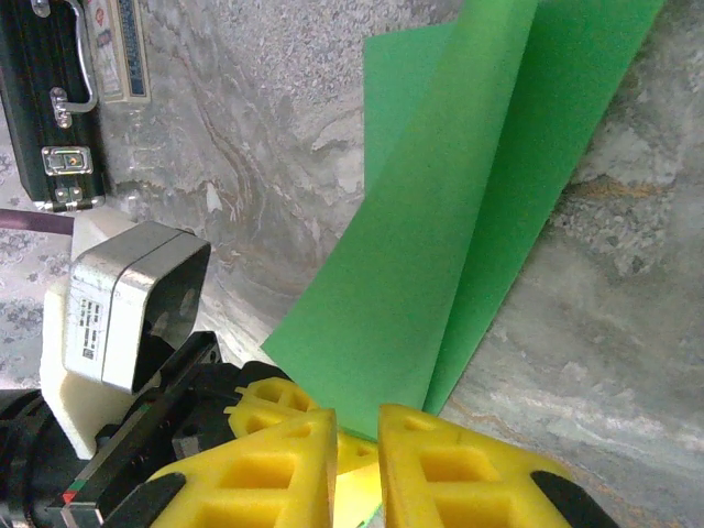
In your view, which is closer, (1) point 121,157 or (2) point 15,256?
(1) point 121,157

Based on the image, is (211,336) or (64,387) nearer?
(64,387)

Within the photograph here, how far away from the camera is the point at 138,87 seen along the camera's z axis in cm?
29.6

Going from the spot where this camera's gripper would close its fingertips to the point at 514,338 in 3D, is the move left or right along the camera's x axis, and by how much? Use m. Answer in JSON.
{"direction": "right", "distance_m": 0.043}

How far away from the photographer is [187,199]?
0.288m

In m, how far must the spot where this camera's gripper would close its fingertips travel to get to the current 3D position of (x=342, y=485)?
0.062

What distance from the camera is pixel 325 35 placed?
151 millimetres

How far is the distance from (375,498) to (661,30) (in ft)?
0.508

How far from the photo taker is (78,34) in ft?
1.318

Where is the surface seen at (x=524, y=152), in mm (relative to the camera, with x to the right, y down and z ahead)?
(39, -26, 98)

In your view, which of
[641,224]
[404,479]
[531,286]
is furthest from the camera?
[531,286]

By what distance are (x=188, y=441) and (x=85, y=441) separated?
0.110ft

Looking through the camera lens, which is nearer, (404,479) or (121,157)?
(404,479)

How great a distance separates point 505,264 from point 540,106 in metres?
0.039

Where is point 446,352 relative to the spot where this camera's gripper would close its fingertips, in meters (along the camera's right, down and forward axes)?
(0.027, -0.009, 0.035)

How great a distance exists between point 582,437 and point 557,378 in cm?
1.5

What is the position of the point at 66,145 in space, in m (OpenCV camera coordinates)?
(-0.284, -0.118, 0.421)

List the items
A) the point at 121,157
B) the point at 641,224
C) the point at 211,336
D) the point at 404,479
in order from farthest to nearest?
the point at 121,157 → the point at 211,336 → the point at 641,224 → the point at 404,479

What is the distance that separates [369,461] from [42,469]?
117 millimetres

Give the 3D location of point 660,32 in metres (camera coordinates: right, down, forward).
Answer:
(0.057, -0.043, 0.079)

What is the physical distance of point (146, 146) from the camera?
0.336 meters

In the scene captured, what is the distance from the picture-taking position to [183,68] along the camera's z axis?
251mm

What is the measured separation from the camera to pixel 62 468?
5.95 inches

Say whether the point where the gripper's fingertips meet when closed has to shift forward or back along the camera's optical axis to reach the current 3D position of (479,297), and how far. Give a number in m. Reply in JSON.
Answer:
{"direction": "forward", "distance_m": 0.025}

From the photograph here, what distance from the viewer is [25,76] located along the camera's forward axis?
39.1 cm

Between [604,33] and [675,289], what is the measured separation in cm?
5.3

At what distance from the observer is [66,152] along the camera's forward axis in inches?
16.49
